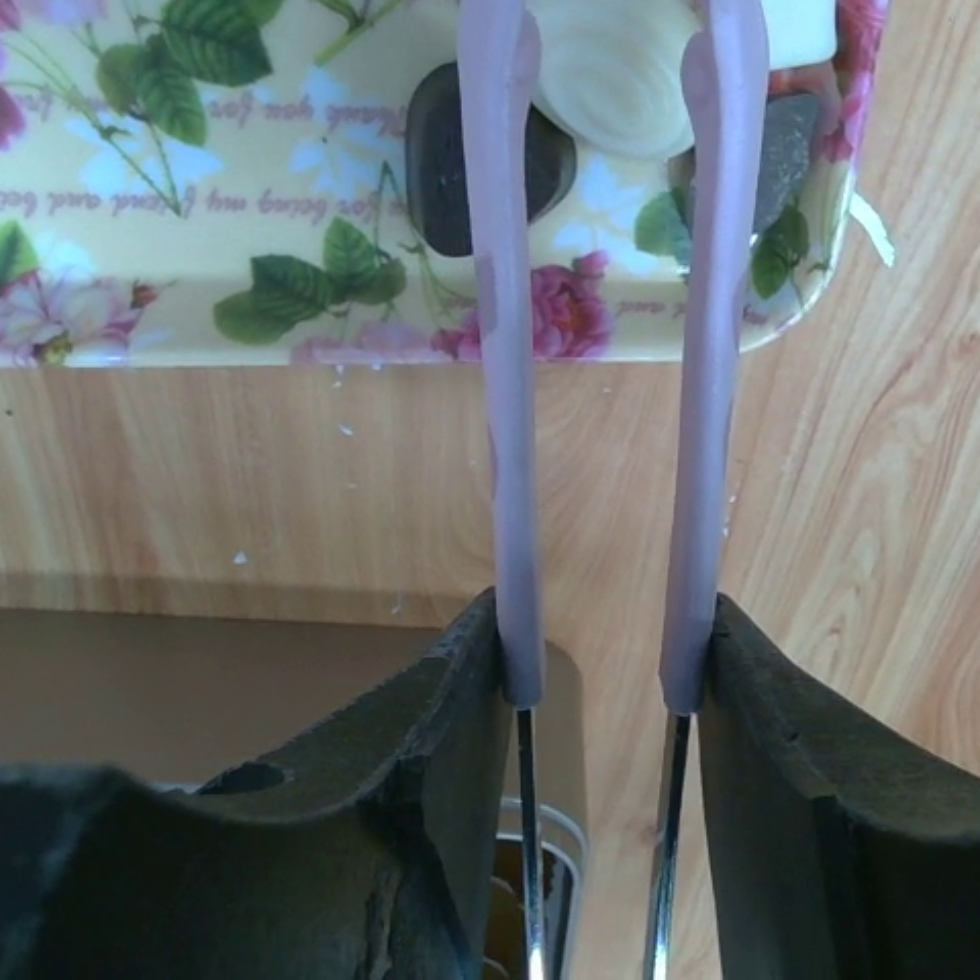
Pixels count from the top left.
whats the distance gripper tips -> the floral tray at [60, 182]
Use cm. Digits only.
12.5

